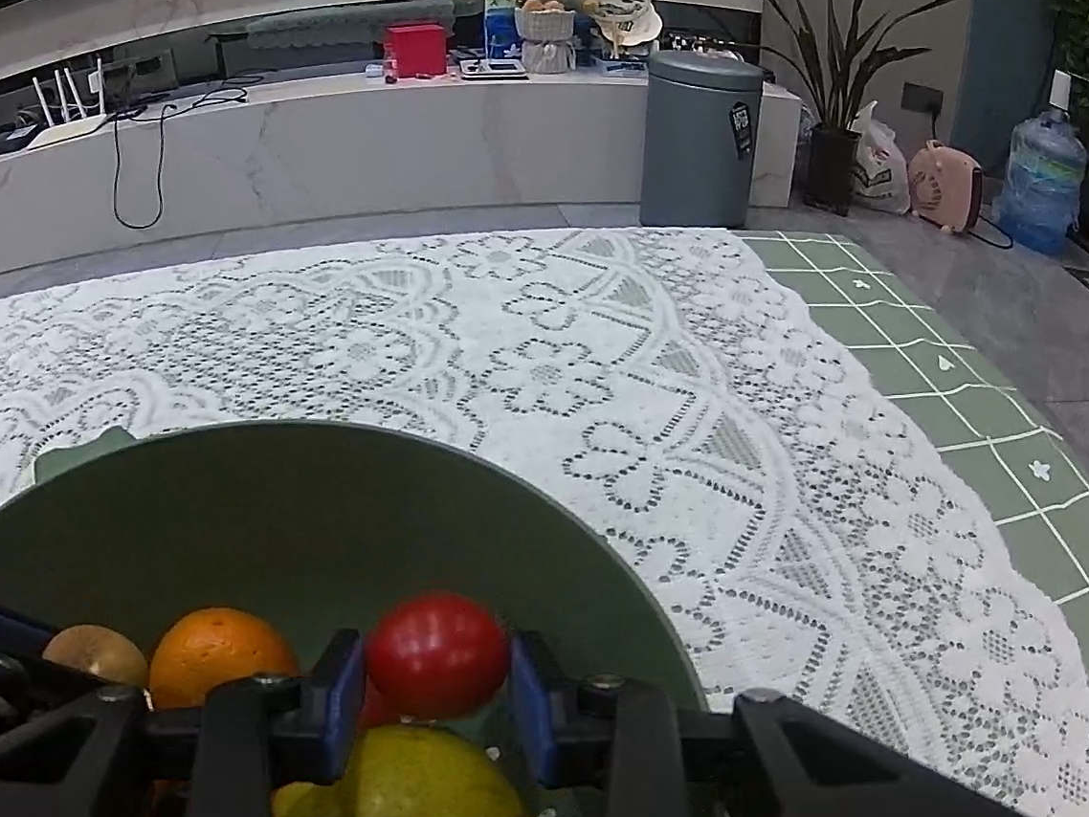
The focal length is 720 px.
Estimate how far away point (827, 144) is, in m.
1.521
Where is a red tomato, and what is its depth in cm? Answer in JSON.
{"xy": [436, 654], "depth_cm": 13.6}
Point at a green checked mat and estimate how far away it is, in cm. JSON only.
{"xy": [1025, 428], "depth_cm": 29.6}
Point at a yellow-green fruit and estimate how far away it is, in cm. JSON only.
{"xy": [432, 777], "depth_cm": 13.7}
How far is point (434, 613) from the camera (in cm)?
14.0
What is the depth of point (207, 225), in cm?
156.8
